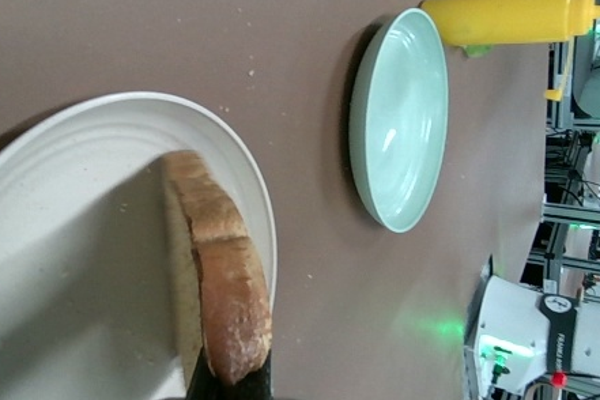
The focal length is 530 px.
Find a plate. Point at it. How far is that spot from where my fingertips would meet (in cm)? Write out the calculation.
Where the fingertips would meet: at (233, 376), depth ≈ 16.4 cm
Plate: at (400, 90), depth ≈ 50.6 cm
Ahead = object depth - fingertip depth = 50.6 - 16.4 = 34.2 cm
Right of the fingertips ≈ 13.9 cm
Down from the fingertips ≈ -14.6 cm
Straight-line distance = sqrt(ahead^2 + right^2 + down^2) = sqrt(34.2^2 + 13.9^2 + (-14.6)^2) = 39.7 cm
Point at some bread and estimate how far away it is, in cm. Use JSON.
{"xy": [218, 279], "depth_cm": 14.4}
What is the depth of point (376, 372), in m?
0.55
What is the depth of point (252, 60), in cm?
32.1
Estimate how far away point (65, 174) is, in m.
0.21
